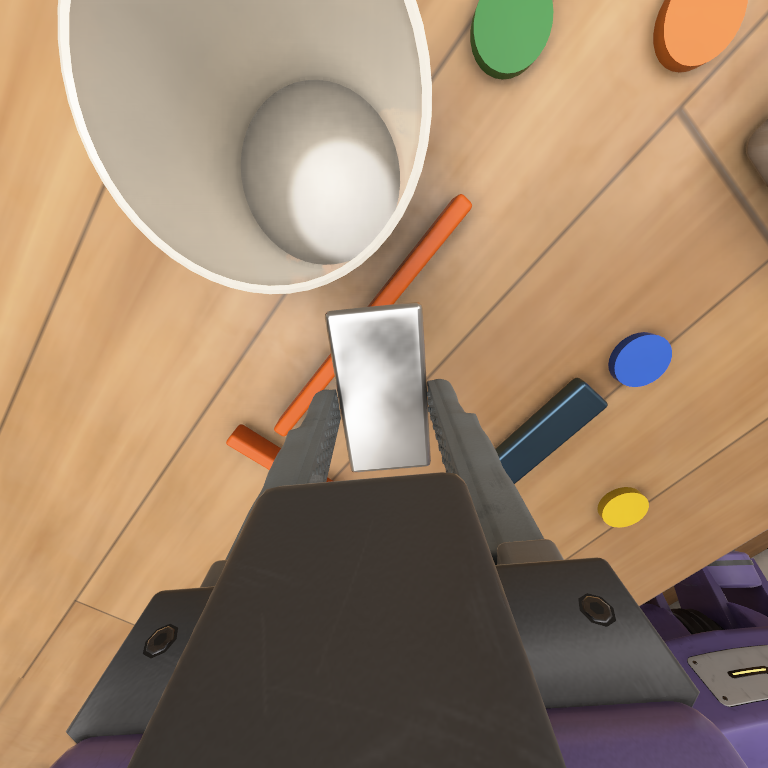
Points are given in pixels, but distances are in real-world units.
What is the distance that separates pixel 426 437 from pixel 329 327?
7.5cm

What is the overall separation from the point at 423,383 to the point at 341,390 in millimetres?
40

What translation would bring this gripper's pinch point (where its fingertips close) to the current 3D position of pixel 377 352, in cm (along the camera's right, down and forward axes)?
(-0.3, -2.3, -1.2)

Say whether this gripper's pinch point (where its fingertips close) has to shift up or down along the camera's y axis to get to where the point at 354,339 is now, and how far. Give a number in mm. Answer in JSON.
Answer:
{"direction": "up", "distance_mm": 28}

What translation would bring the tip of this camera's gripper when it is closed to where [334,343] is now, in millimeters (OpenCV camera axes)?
(-23, -27, -14)

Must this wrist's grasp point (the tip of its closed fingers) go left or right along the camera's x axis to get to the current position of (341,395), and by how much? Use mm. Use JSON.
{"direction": "left", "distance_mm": 21}

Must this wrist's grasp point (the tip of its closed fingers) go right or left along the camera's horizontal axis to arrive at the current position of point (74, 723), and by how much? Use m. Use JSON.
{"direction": "left", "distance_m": 0.040}

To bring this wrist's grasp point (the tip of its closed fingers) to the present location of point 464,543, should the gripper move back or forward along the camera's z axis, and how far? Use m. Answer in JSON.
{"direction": "back", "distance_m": 0.131}

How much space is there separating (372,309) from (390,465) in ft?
0.28

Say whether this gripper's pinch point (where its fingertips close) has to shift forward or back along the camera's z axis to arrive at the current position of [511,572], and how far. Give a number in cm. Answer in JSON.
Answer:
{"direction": "back", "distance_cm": 11.2}

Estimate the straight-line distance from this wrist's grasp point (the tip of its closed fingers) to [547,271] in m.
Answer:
0.17

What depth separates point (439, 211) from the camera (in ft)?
0.75

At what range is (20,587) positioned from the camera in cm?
37.2

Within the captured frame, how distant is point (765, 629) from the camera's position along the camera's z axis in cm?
44.5

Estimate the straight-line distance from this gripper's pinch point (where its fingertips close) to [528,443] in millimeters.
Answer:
176

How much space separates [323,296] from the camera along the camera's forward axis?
0.25 m

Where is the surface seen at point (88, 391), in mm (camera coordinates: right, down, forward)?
(-248, 6, 279)

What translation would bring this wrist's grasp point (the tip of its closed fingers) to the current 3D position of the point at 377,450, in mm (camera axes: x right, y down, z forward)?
(-3, 28, 9)

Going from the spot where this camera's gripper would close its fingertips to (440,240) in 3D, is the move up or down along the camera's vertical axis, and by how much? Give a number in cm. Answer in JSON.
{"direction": "up", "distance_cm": 10.1}

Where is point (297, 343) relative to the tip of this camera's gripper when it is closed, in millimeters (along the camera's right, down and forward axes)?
(-68, -40, 96)
